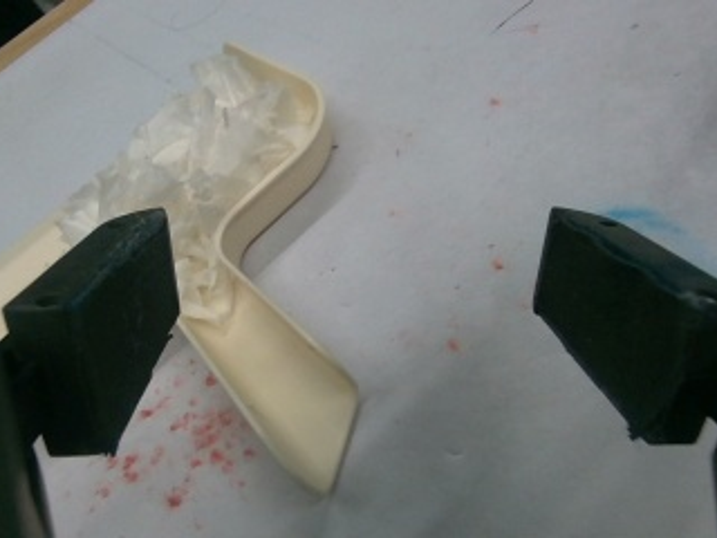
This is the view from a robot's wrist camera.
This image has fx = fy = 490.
Give the depth of point <249, 370> relative to the camera. (in centimeters) -> The distance from the camera to point <249, 370> comes out to 15.5cm.
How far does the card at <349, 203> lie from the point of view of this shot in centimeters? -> I can't answer that: there isn't a card in the photo.
distance point <527, 173> and point <144, 409>
(in centimeters) -> The Euclidean distance from point <527, 173> to point <144, 409> measures 15.0cm.
How far is the dustpan at <276, 346> from where the picture was taken in centimeters? -> The dustpan at <276, 346> has a depth from the camera of 15.7cm.
